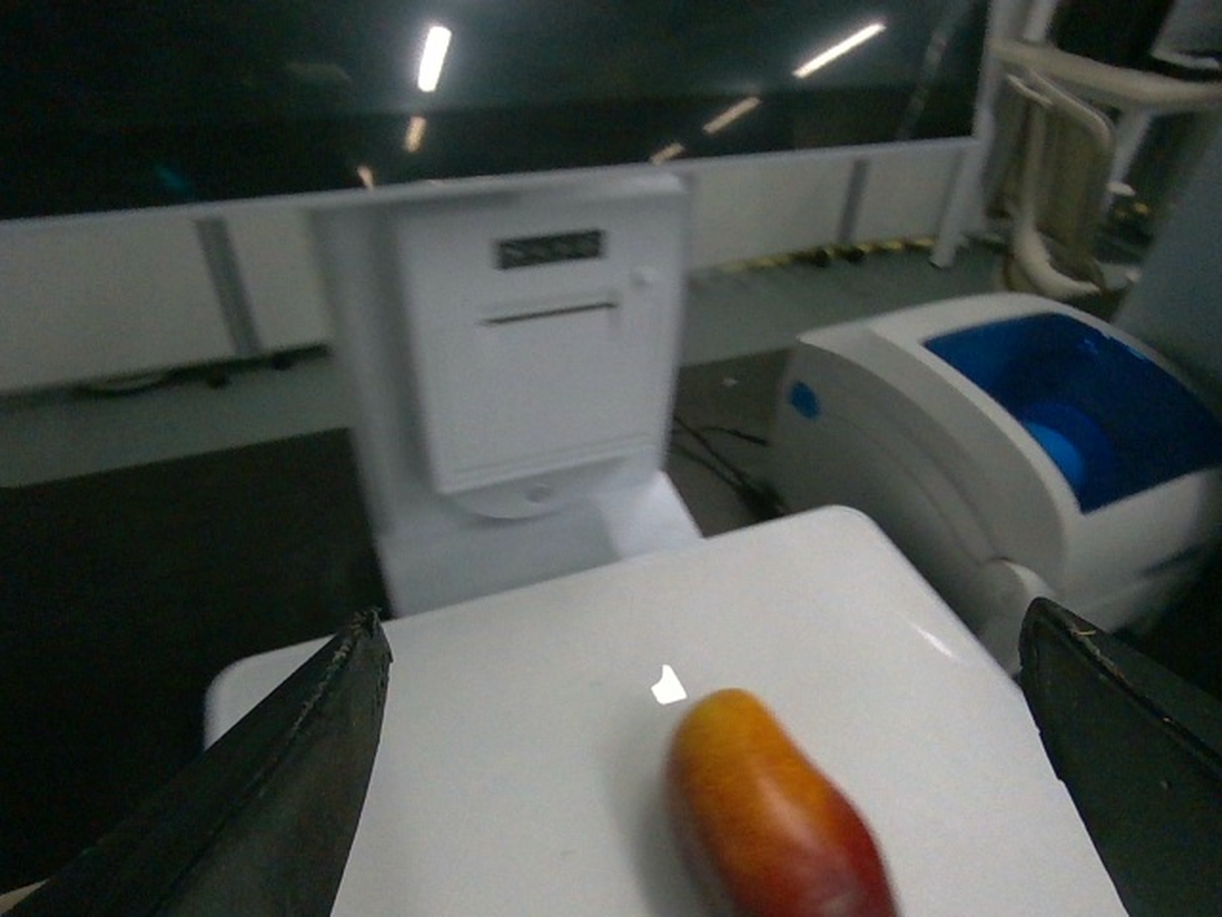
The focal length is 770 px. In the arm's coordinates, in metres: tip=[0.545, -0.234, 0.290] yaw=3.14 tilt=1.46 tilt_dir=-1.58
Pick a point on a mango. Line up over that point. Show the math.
Mango: at (776, 814)
Going straight down, the gripper lands: below the image
Gap right in the image ≈ 0.049 m
Gap up in the image ≈ 0.067 m
Image right, in the arm's axes = (cos(yaw), sin(yaw)) = (cos(3.14), sin(3.14)) = (-1.000, 0.002)
Image up, in the arm's axes = (-sin(yaw), cos(yaw)) = (-0.002, -1.000)
Move = gap right * image right + gap up * image up = 0.049 * (-1.000, 0.002) + 0.067 * (-0.002, -1.000) = (-0.049, -0.067) m
New position = tip + move = (0.545, -0.234) + (-0.049, -0.067) = (0.496, -0.301) m
Length of the move = sqrt((-0.049)^2 + (-0.067)^2) = 0.083 m
Already lined up (within 0.02 m)? 0.083 >= 0.02, so no
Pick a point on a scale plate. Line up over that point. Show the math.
Scale plate: at (497, 763)
Going straight down, the gripper lands: below the image
Gap right in the image ≈ -0.050 m
Gap up in the image ≈ 0.114 m
Image right, in the arm's axes = (cos(yaw), sin(yaw)) = (cos(3.14), sin(3.14)) = (-1.000, 0.002)
Image up, in the arm's axes = (-sin(yaw), cos(yaw)) = (-0.002, -1.000)
Move = gap right * image right + gap up * image up = -0.050 * (-1.000, 0.002) + 0.114 * (-0.002, -1.000) = (0.050, -0.114) m
New position = tip + move = (0.545, -0.234) + (0.050, -0.114) = (0.595, -0.348) m
Length of the move = sqrt(0.050^2 + (-0.114)^2) = 0.124 m
Already lined up (within 0.02 m)? 0.124 >= 0.02, so no
